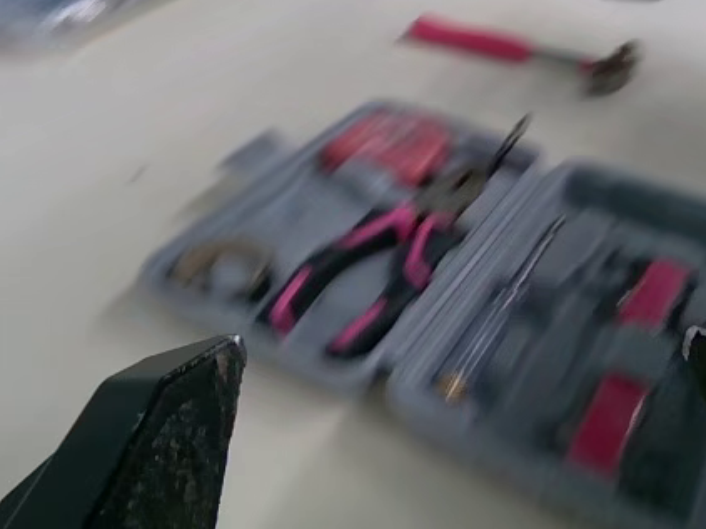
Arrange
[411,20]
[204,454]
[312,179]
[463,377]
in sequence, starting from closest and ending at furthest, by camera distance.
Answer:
1. [204,454]
2. [463,377]
3. [312,179]
4. [411,20]

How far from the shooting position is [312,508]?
213 millimetres

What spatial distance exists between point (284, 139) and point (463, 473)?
0.244 metres

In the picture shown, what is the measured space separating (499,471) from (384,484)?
3.9cm

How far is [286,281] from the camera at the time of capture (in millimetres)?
281

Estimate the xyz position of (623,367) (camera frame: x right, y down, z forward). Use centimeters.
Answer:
(9.9, 3.8, 23.1)

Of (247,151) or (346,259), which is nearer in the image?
(346,259)

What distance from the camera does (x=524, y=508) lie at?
209mm

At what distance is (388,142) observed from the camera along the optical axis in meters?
0.364

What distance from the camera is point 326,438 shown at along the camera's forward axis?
9.16 inches

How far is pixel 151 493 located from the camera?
0.223 feet

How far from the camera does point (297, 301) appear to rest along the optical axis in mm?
268

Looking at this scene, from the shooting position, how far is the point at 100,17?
55.0 cm

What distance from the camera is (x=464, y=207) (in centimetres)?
31.5

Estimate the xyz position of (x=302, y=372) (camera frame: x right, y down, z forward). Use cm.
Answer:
(-1.9, 4.2, 25.3)

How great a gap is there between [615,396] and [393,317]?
0.088 m

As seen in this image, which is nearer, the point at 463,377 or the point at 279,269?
the point at 463,377

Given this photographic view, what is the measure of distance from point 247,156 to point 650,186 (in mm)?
216

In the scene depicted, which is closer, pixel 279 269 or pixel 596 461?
pixel 596 461

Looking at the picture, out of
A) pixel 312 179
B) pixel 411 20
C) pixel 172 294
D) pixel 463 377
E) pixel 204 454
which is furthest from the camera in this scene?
pixel 411 20

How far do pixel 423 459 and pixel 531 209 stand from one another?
14.3cm

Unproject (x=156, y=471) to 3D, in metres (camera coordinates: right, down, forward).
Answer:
(-0.020, 0.022, 0.069)

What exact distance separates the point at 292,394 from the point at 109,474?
0.621 ft
